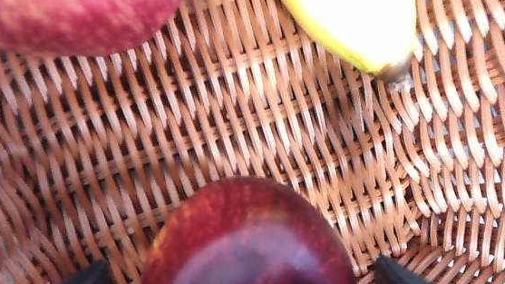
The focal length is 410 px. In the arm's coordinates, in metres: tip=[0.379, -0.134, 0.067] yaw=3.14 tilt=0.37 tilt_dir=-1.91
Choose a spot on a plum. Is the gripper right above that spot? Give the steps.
Plum: at (249, 283)
Going straight down, the gripper lands at: (246, 269)
Gap right in the image ≈ -0.003 m
Gap up in the image ≈ 0.003 m
Image right, in the arm's axes = (cos(yaw), sin(yaw)) = (cos(3.14), sin(3.14)) = (-1.000, 0.002)
Image up, in the arm's axes = (-sin(yaw), cos(yaw)) = (-0.002, -1.000)
Move = gap right × image right + gap up × image up = -0.003 × (-1.000, 0.002) + 0.003 × (-0.002, -1.000) = (0.003, -0.003) m
Goal = tip + move = (0.379, -0.134) + (0.003, -0.003) = (0.382, -0.137) m
Length of the move = √(0.003² + (-0.003)²) = 0.004 m
Lined up (within 0.02 m)? 0.004 < 0.02, so yes
